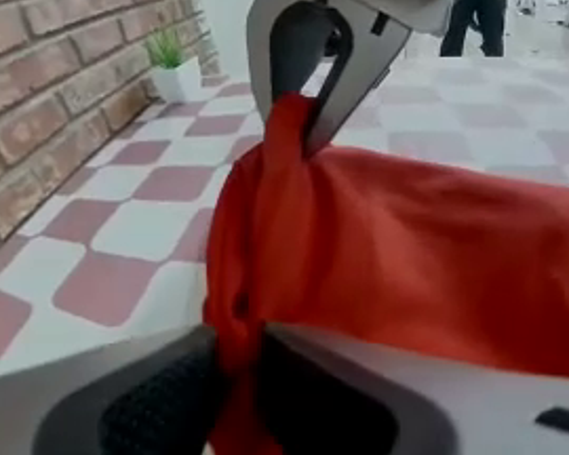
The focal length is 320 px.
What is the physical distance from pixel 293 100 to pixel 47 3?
1.252 feet

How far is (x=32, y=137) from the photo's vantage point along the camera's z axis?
304mm

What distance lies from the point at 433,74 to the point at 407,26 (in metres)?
0.389

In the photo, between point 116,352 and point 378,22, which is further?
point 378,22

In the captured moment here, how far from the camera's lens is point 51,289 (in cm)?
23.4

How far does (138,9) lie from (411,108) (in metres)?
0.497

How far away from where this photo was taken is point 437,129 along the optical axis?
0.344 metres

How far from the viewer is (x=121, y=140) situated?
430mm

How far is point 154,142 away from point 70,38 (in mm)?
196

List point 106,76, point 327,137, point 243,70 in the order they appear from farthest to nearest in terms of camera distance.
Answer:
1. point 243,70
2. point 106,76
3. point 327,137

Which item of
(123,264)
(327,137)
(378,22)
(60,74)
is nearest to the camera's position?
(378,22)

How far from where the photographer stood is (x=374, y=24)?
0.491 feet

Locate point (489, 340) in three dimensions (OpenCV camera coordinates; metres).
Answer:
(0.114, 0.065, 0.166)

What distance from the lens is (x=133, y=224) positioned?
0.939ft

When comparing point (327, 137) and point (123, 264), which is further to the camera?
point (123, 264)

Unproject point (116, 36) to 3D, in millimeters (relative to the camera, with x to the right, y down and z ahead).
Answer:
(-271, -310, 417)

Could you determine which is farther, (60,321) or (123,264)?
(123,264)

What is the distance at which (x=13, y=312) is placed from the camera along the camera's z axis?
0.216 meters

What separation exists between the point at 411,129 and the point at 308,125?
0.209 meters

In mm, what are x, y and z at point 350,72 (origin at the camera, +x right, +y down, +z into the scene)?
(40, -86, 167)

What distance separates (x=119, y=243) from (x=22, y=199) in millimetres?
166

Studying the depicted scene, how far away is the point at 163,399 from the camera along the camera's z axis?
74 mm

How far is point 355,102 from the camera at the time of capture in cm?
17.5
